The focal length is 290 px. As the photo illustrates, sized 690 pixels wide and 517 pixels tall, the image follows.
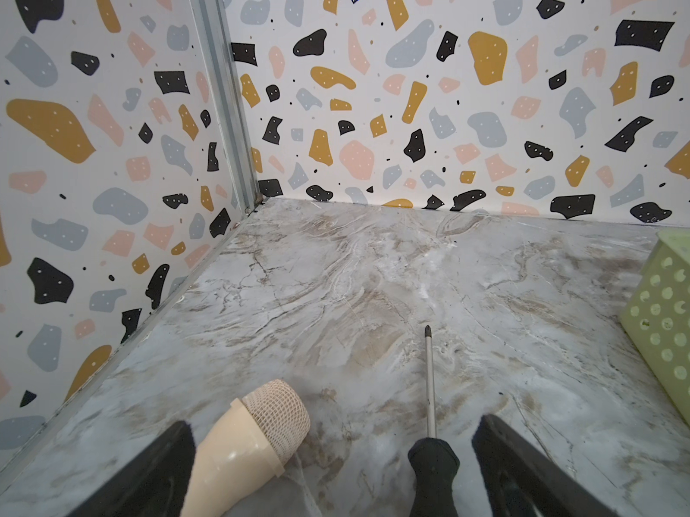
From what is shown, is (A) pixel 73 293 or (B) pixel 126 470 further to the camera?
(A) pixel 73 293

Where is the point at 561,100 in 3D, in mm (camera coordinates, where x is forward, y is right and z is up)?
(386, 278, 191)

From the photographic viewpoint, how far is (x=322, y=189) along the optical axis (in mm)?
508

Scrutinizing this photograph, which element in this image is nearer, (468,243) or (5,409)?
(5,409)

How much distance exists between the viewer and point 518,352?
246mm

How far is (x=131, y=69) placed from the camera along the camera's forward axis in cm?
30.5

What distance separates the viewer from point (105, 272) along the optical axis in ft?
0.978

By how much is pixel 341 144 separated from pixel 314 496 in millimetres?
420

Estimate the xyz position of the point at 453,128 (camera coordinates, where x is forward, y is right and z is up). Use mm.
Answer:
(422, 155, 174)

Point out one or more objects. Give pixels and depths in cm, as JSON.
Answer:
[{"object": "screwdriver", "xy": [431, 422], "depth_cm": 20.3}, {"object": "table", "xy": [372, 291], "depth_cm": 31.3}]

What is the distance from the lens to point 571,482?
2.60 inches

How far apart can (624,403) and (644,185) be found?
1.177ft

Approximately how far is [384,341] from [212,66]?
0.420m

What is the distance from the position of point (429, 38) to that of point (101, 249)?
0.448m

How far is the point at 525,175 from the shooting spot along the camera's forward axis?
1.441ft

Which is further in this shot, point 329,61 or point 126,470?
point 329,61

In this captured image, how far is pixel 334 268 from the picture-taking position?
0.346m

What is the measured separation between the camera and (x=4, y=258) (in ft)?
0.724
